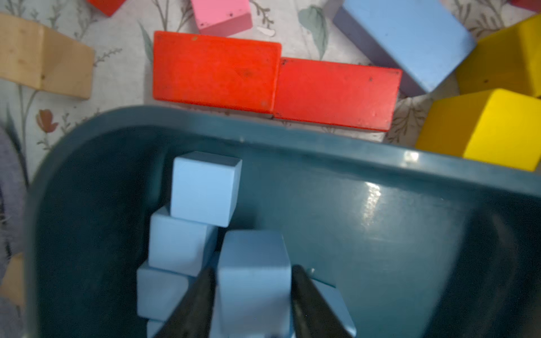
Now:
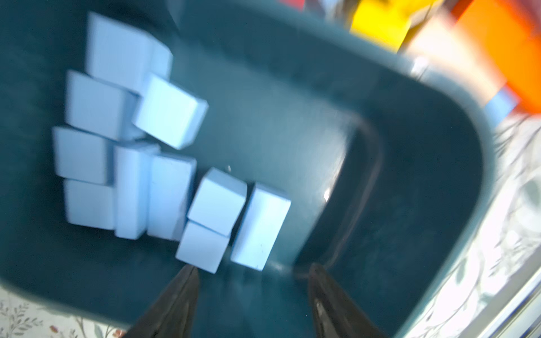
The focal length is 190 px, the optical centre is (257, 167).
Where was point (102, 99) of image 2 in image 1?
[187, 241]
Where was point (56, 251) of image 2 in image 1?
out of view
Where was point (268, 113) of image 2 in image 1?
[359, 209]
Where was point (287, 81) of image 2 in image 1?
[384, 176]
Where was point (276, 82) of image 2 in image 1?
[369, 177]
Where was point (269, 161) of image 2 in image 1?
[364, 261]
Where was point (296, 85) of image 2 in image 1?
[397, 179]
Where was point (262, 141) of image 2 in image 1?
[354, 240]
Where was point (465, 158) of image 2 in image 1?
out of view
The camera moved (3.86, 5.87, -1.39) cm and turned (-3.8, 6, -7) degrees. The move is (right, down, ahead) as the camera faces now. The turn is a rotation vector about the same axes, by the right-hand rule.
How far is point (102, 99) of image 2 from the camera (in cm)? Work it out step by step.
Same point in image 1: (187, 241)
Lens distortion: small
Without the rotation = (187, 241) rotated by (3.8, -6, 7) degrees = (157, 220)
Shift in y = 220 − 99 = 121 px
Pixels from centre = 220 − 167 = 53 px
Depth = (focal length × move down − pixels from centre × move ahead) ÷ shift = (190 × 5.87 − 53 × (-1.39)) ÷ 121 = (1115.3 − (-73.67)) ÷ 121 = 1188.97 ÷ 121 = 9.8 cm
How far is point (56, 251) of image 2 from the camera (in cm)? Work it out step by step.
Same point in image 1: out of view, so can't triangulate
Estimated depth ≈ 11.4 cm
